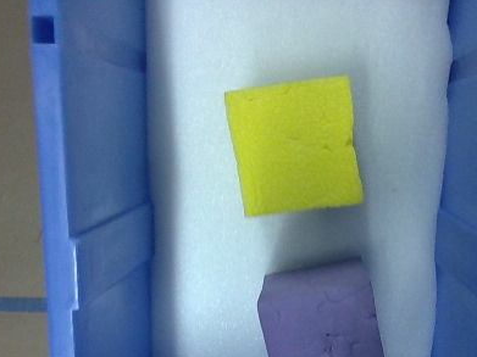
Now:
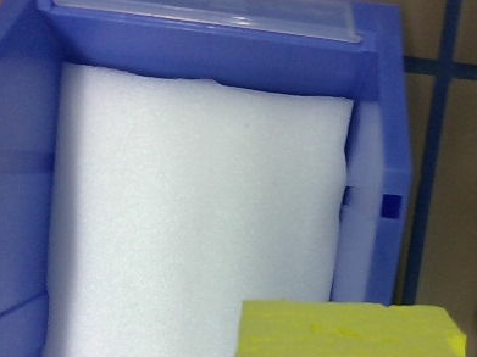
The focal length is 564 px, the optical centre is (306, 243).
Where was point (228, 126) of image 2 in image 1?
[323, 6]
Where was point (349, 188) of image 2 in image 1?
[456, 61]
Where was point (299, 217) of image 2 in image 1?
[404, 99]
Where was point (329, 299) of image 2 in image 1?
[443, 186]
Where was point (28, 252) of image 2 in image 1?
[133, 156]
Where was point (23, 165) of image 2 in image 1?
[122, 59]
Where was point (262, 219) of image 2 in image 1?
[366, 105]
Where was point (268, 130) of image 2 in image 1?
[366, 7]
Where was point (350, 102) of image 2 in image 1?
out of view
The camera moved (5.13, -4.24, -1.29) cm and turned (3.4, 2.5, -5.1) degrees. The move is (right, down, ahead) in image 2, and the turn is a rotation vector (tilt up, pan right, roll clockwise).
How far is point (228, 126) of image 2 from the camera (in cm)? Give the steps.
Match in image 1: (323, 6)
Lens distortion: small
Corrected for the turn = (323, 6) rotated by (-3.4, -2.5, 5.1) degrees = (317, 46)
Shift in x = 317 − 228 = 89 px
Pixels from centre = 317 − 306 = 11 px
Depth = (focal length × move right − pixels from centre × move ahead) ÷ shift = (564 × 5.13 − 11 × (-1.29)) ÷ 89 = (2893.32 − (-14.19)) ÷ 89 = 2907.51 ÷ 89 = 32.7 cm
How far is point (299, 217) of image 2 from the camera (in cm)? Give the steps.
Match in image 1: (404, 99)
Lens distortion: small
Corrected for the turn = (404, 99) rotated by (-3.4, -2.5, 5.1) degrees = (388, 143)
Shift in x = 388 − 299 = 89 px
Pixels from centre = 388 − 306 = 82 px
Depth = (focal length × move right − pixels from centre × move ahead) ÷ shift = (564 × 5.13 − 82 × (-1.29)) ÷ 89 = (2893.32 − (-105.78)) ÷ 89 = 2999.1 ÷ 89 = 33.7 cm
